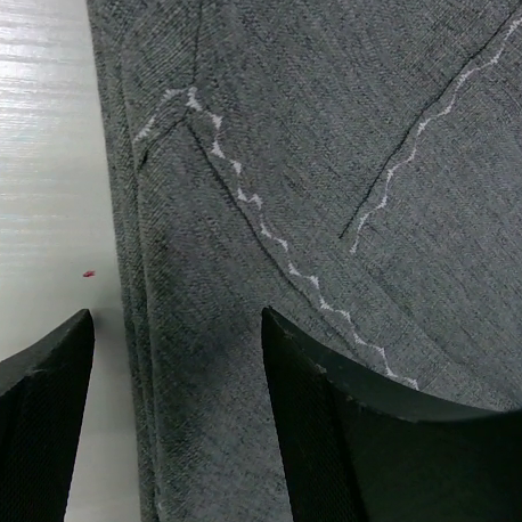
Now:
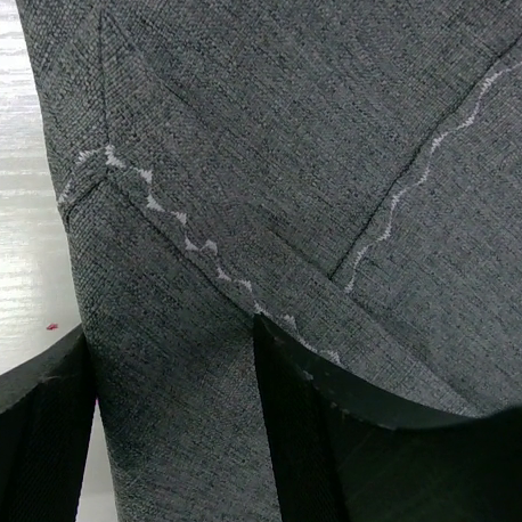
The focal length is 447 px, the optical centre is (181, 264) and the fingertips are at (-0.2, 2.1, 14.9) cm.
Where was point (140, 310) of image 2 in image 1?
[199, 252]
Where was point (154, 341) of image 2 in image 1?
[208, 284]
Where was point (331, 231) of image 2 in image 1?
[338, 199]
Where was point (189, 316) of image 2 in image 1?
[235, 267]
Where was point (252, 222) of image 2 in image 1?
[285, 187]
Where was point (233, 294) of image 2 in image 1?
[272, 251]
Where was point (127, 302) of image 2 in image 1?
[190, 241]
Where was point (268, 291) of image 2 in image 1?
[301, 251]
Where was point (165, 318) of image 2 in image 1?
[216, 265]
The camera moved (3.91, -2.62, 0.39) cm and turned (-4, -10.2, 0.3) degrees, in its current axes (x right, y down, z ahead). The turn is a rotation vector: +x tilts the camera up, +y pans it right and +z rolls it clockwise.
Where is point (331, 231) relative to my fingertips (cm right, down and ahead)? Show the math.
Same point in image 1: (338, 199)
Lens distortion: small
Corrected for the turn = (338, 199) rotated by (4, 10.2, -0.3) degrees = (437, 159)
Disparity in x = 437 - 331 = 106 px
Pixels from centre = 437 - 181 = 256 px
Depth = (focal length × move right - pixels from centre × move ahead) / disparity = (447 × 3.91 - 256 × 0.39) / 106 = (1747.77 - 99.84) / 106 = 1647.93 / 106 = 15.5 cm
Right of the camera = (x - centre x) × depth / focal length = (331 - 181) × 15.5 / 447 = 5.2 cm
Down from the camera = (y - centre y) × depth / focal length = (231 - 264) × 15.5 / 447 = -1.1 cm
Offset = (right, down, depth) - fingertips = (5.2, -1.1, 15.5) - (-0.2, 2.1, 14.9) = (5.4, -3.2, 0.6) cm
Would closing now pinch that exact spot? no
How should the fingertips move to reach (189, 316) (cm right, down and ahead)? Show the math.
Same point in image 1: (235, 267)
Lens distortion: small
Corrected for the turn = (235, 267) rotated by (4, 10.2, -0.3) degrees = (319, 235)
Disparity in x = 319 - 189 = 130 px
Pixels from centre = 319 - 181 = 138 px
Depth = (focal length × move right - pixels from centre × move ahead) / disparity = (447 × 3.91 - 138 × 0.39) / 130 = (1747.77 - 53.82) / 130 = 1693.95 / 130 = 13.0 cm
Right of the camera = (x - centre x) × depth / focal length = (189 - 181) × 13.0 / 447 = 0.2 cm
Down from the camera = (y - centre y) × depth / focal length = (316 - 264) × 13.0 / 447 = 1.5 cm
Offset = (right, down, depth) - fingertips = (0.2, 1.5, 13.0) - (-0.2, 2.1, 14.9) = (0.4, -0.6, -1.9) cm
Would closing now pinch that exact spot? maybe
